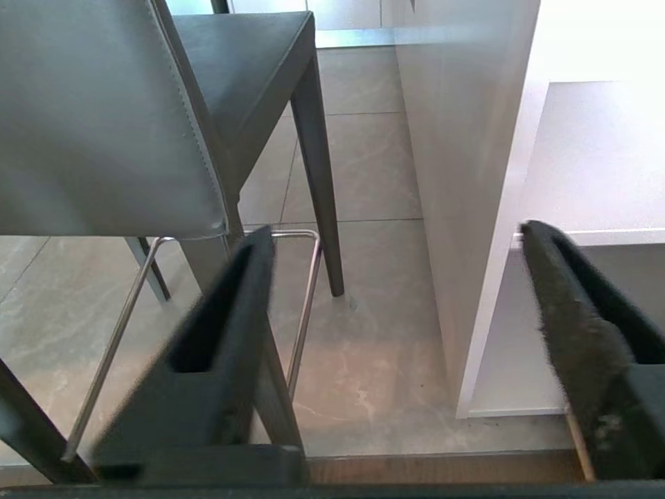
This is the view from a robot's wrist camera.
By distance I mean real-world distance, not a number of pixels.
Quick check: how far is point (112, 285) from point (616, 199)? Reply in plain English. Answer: Just about 100.8 centimeters.
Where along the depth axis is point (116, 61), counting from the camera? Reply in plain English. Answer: About 23.7 centimeters from the camera.
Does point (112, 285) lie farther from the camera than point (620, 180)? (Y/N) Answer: Y
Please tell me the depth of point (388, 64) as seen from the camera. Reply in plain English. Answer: Roughly 185.1 centimeters from the viewpoint.
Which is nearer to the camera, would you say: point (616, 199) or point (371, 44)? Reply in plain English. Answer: It's point (616, 199).
